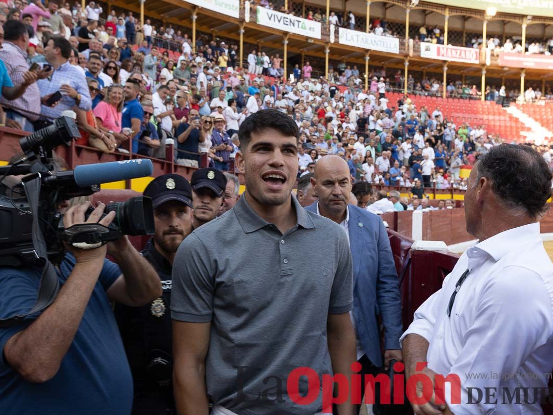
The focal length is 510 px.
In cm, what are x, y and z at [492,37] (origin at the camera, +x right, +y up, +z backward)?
(1580, 1244, -3710)

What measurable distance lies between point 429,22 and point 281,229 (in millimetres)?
37257

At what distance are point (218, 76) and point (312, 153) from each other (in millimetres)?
5321

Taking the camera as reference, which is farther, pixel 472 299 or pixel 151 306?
pixel 151 306

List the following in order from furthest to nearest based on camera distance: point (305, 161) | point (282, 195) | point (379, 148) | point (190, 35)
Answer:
point (190, 35), point (379, 148), point (305, 161), point (282, 195)

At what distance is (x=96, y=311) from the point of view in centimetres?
169

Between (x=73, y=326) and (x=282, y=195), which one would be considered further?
(x=282, y=195)

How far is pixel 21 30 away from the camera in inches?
201

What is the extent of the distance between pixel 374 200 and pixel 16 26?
30.4ft

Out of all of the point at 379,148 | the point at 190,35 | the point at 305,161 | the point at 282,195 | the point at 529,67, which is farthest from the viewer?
the point at 529,67

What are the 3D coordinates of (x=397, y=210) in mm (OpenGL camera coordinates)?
(2649, -74, -11101)

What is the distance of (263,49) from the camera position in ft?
98.1

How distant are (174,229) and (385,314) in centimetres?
115

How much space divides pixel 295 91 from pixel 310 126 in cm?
389

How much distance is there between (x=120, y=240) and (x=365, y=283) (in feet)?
4.45

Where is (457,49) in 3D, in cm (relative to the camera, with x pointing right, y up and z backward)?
(1194, 1045, -3347)

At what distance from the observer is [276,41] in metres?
29.6

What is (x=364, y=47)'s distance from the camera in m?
30.8

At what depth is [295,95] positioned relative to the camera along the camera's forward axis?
19.0 meters

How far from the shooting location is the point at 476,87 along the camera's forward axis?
121 feet

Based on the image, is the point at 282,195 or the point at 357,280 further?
the point at 357,280

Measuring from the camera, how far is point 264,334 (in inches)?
62.9

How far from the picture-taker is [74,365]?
1.54m
